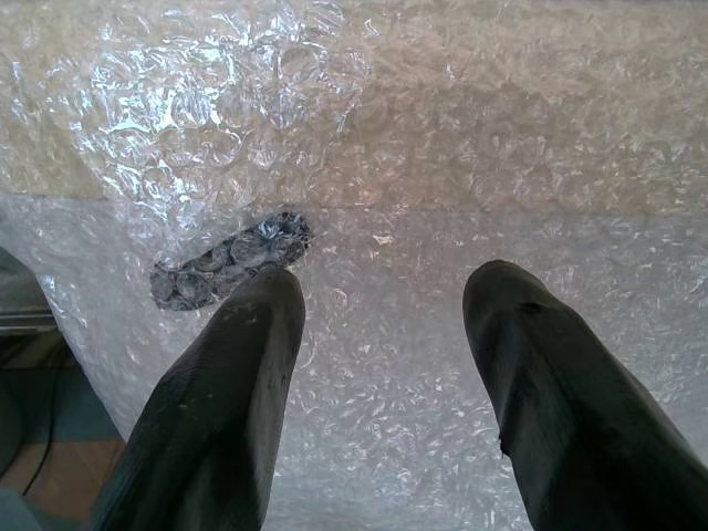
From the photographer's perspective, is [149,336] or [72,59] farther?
[149,336]

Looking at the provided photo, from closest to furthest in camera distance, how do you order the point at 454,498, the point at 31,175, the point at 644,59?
the point at 644,59 → the point at 31,175 → the point at 454,498

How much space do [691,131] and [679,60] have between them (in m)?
0.019

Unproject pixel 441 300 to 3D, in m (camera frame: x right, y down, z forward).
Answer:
(0.028, 0.012, 0.150)

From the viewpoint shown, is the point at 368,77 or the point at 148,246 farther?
the point at 148,246

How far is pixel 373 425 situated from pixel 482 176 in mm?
109

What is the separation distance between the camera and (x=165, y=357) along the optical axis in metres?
0.165

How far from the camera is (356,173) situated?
0.422 ft

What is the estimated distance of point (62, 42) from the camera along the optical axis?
0.120 meters

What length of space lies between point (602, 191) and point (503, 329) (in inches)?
2.85

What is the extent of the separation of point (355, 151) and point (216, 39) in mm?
46

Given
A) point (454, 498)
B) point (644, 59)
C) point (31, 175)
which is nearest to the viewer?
point (644, 59)

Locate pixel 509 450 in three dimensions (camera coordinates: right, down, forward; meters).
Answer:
(0.027, 0.034, 0.080)

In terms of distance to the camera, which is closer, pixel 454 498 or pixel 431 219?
pixel 431 219

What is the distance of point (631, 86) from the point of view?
0.380ft

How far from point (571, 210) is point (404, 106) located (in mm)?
58

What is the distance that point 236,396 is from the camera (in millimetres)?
61

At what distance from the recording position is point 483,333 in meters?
0.092

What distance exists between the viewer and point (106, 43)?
0.389 feet

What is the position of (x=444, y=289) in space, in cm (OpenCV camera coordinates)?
(2.8, 0.8, 14.8)

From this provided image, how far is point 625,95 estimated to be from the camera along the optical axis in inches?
4.59

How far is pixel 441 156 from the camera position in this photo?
128mm

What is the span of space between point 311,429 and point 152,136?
12.5cm
